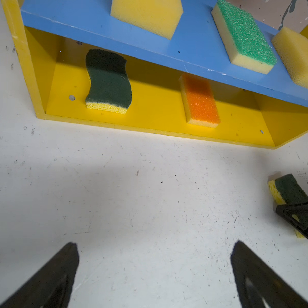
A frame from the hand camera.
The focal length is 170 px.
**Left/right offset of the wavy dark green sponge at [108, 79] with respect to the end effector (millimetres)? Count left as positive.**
71

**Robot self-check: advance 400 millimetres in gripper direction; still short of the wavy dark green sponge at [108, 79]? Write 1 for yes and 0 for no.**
0

